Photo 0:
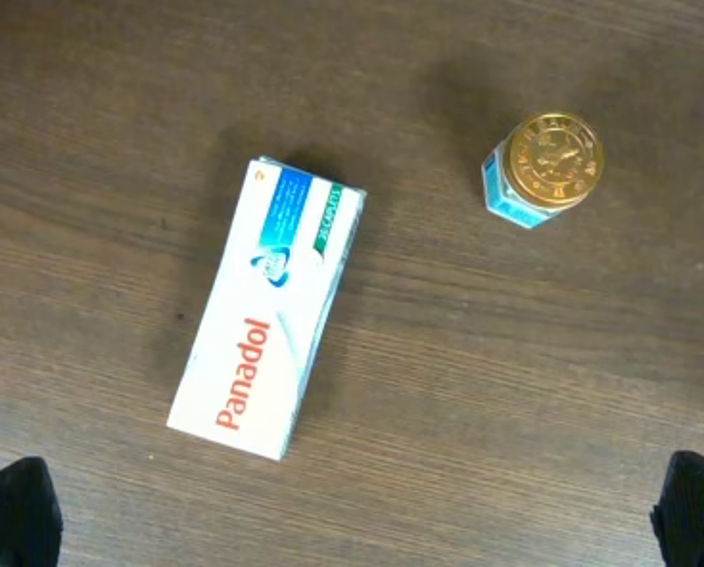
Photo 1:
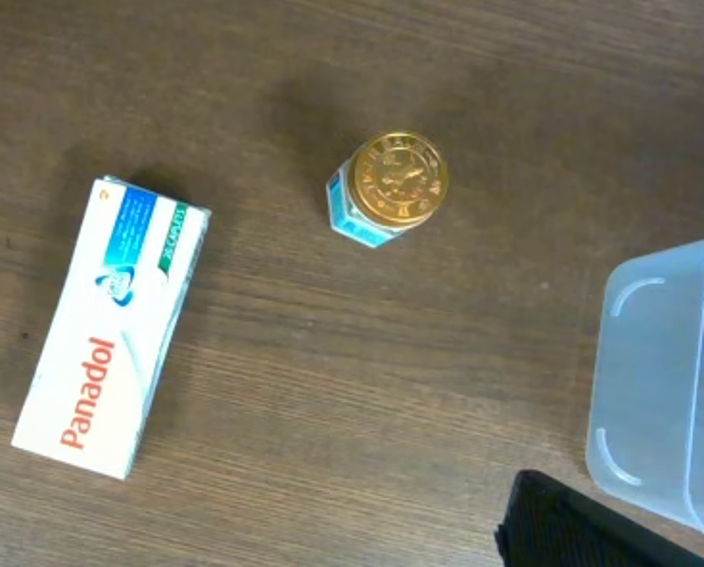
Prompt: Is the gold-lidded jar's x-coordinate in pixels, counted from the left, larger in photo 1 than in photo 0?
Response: No.

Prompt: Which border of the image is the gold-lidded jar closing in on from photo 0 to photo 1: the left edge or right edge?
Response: Left edge.

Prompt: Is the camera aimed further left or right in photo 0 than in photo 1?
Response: Left.

